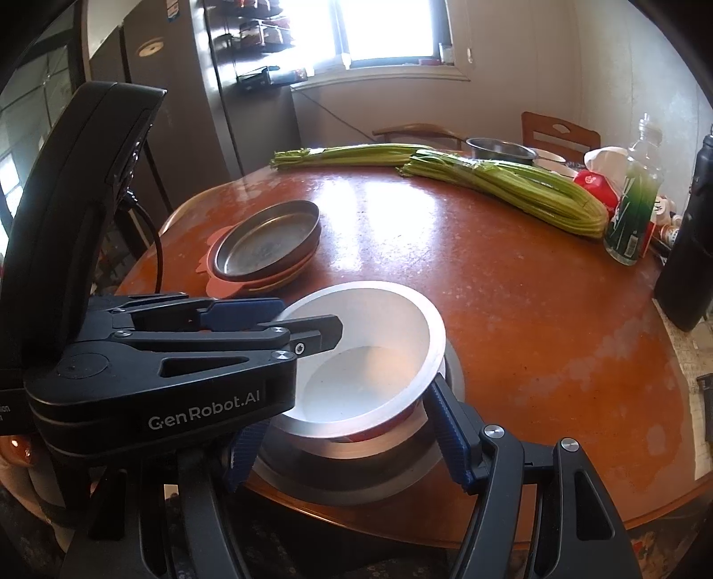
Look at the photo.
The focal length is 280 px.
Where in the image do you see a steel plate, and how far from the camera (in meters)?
(x=267, y=240), 0.326 m
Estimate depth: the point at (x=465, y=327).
0.227 m
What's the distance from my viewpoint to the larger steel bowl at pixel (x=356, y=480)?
0.114 m
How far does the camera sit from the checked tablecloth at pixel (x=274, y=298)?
There isn't a checked tablecloth in this view.
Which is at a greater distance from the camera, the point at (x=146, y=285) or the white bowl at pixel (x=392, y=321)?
The point at (x=146, y=285)
